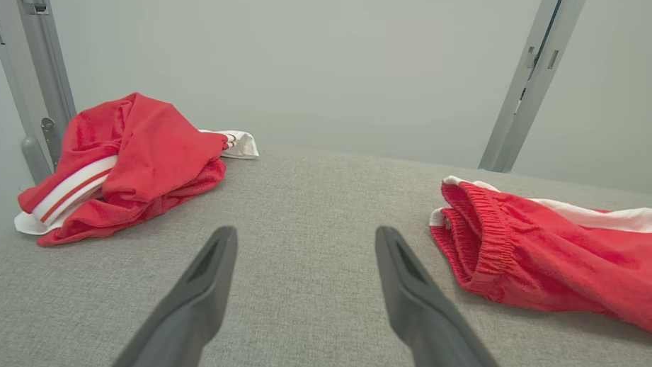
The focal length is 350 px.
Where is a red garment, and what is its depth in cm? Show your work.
Location: (139, 156)
Edges: (19, 204), (198, 131)
Size in the image = √((198 - 19)² + (204 - 131)²) = 193 px
Physical size ≈ 17.2 cm
Depth = focal length × physical size / size in the image = 350 × 17.2 / 193 = 31.2 cm
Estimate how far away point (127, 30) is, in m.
0.716
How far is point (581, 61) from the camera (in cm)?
65.3
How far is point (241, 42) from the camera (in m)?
0.706
